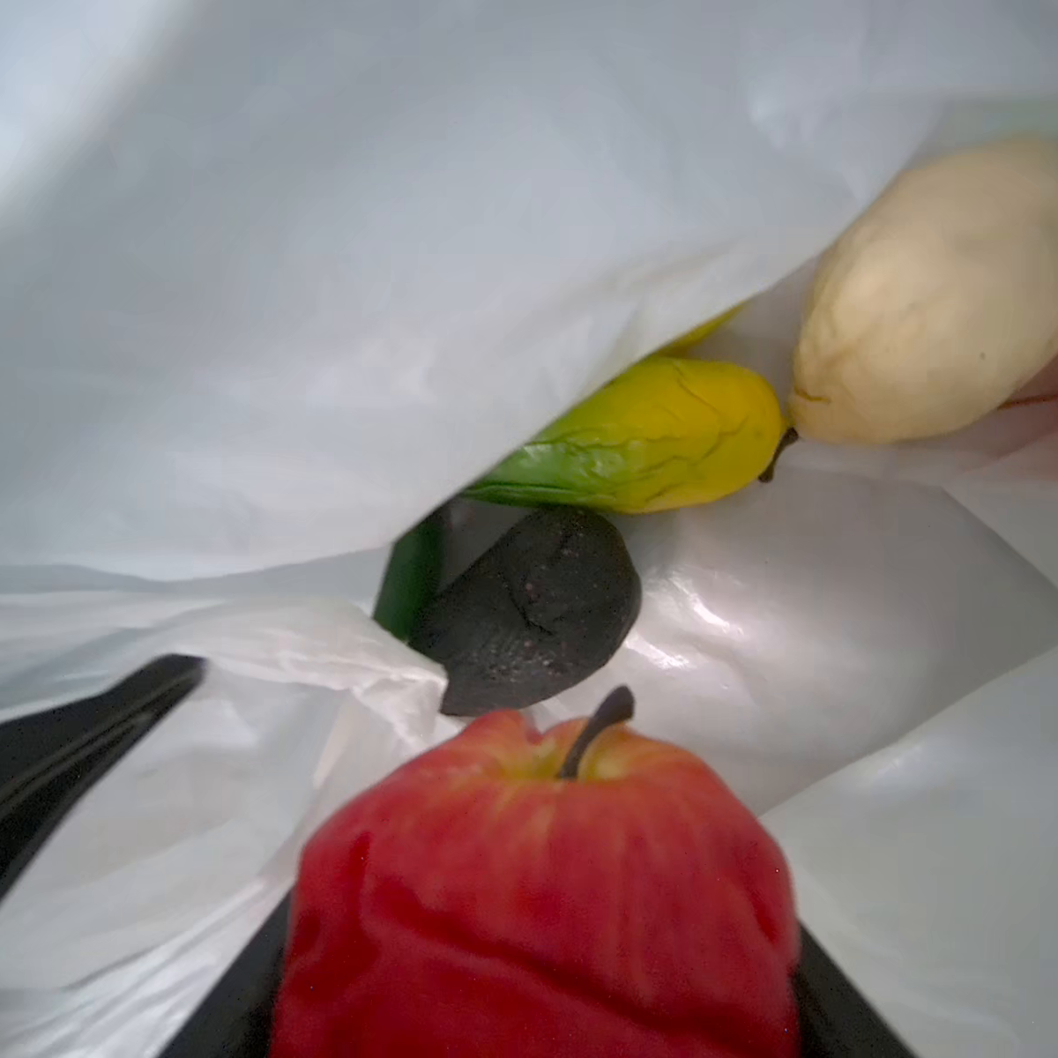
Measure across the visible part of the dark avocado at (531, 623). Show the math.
Real span ≈ 5.2 cm
Edges: (474, 560), (584, 681)
Span in the image = √((584 − 474)² + (681 − 560)²) = 164 px
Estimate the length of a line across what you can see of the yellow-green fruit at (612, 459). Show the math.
Real span ≈ 9.2 cm
Edges: (508, 505), (773, 389)
Span in the image = √((773 − 508)² + (505 − 389)²) = 289 px
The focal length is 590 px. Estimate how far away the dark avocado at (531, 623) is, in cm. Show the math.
Depth = focal length × real span / span in the image = 590 × 5.2 / 164 = 18.7 cm
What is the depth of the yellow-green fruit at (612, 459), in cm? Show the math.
Depth = focal length × real span / span in the image = 590 × 9.2 / 289 = 18.8 cm
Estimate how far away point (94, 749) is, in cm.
11.0
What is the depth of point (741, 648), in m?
0.218
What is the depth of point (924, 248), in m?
0.141
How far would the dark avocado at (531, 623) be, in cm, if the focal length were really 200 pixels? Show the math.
Depth = focal length × real span / span in the image = 200 × 5.2 / 164 = 6.3 cm
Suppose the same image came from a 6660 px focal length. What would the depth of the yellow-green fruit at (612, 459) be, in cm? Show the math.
Depth = focal length × real span / span in the image = 6660 × 9.2 / 289 = 212.0 cm
